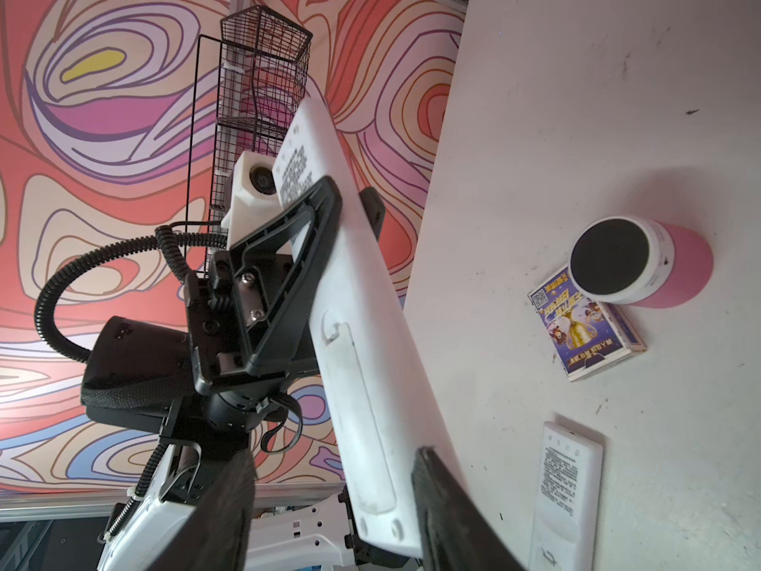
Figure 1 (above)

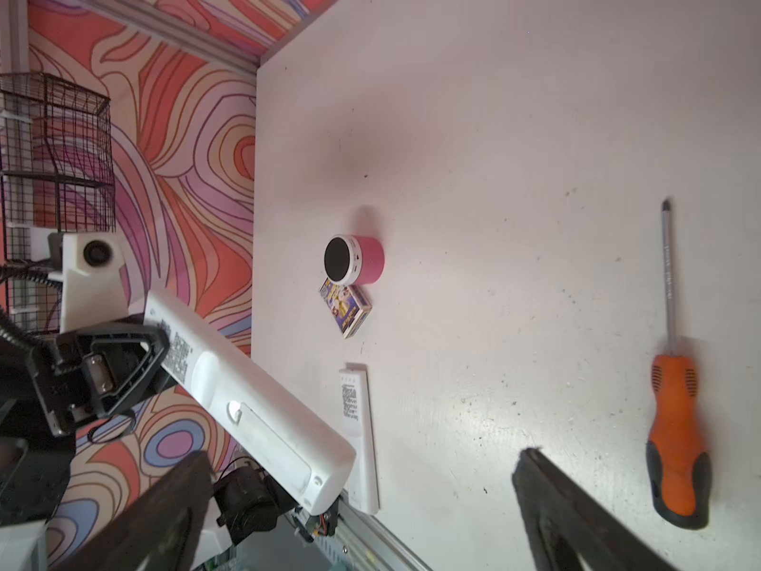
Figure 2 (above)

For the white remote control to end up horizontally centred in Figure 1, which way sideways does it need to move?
left
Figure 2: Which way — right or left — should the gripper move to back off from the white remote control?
right
